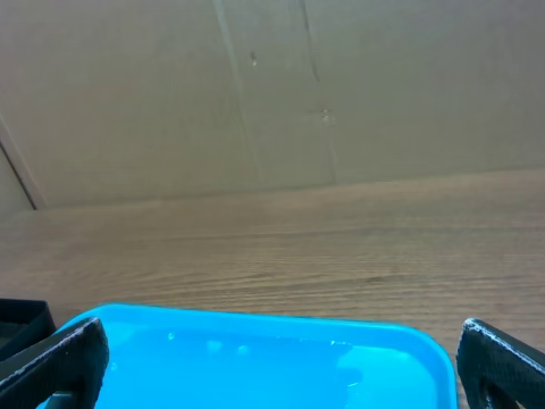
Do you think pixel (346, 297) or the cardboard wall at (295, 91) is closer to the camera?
pixel (346, 297)
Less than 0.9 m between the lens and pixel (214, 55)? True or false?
true
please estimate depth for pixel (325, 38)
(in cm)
55.4 cm
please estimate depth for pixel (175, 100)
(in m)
0.693 m
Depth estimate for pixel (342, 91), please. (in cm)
58.1 cm
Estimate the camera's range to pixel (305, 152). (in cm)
64.8 cm
